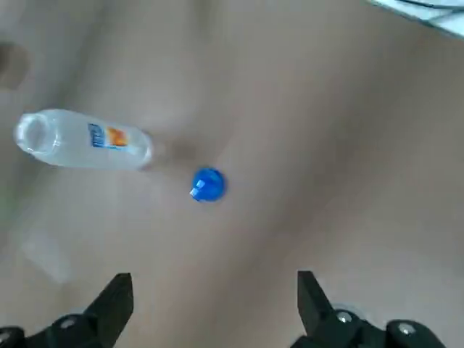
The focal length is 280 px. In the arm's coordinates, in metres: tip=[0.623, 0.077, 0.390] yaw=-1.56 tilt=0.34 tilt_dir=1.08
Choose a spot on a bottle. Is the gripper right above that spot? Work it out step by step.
Bottle: pixel (84, 140)
Spot straight below the gripper: (290, 212)
Offset right in the picture ≈ -0.299 m
Offset up in the picture ≈ 0.124 m
Picture right, in the arm's axes = (cos(yaw), sin(yaw)) = (cos(-1.56), sin(-1.56)) = (0.011, -1.000)
Picture up, in the arm's axes = (-sin(yaw), cos(yaw)) = (1.000, 0.011)
Move = offset right * picture right + offset up * picture up = -0.299 * (0.011, -1.000) + 0.124 * (1.000, 0.011) = (0.121, 0.300) m
New position = tip + move = (0.623, 0.077) + (0.121, 0.300) = (0.744, 0.377) m
Distance to move = sqrt(0.121^2 + 0.300^2) = 0.323 m
Lined up (within 0.02 m)? 0.323 >= 0.02, so no
